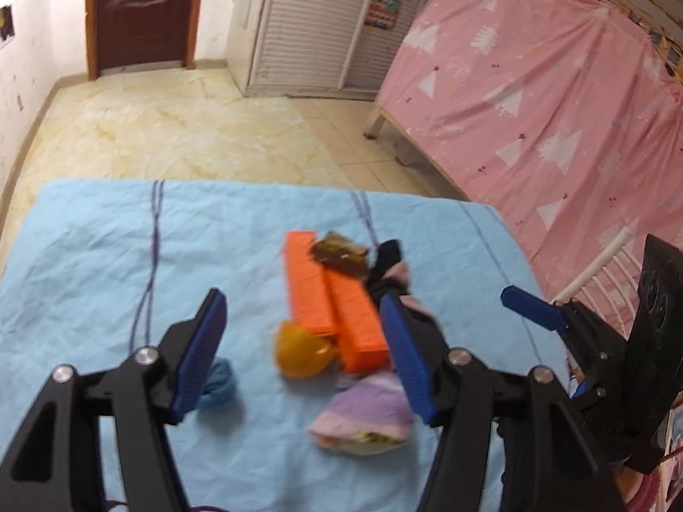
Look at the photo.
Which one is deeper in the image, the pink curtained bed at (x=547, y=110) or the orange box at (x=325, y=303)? the pink curtained bed
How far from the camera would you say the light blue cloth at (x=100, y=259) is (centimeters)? about 20 cm
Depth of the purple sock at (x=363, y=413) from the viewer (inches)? about 6 in
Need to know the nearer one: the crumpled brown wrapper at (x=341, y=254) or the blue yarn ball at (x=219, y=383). the blue yarn ball
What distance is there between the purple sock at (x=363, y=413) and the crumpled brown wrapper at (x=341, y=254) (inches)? about 5 in
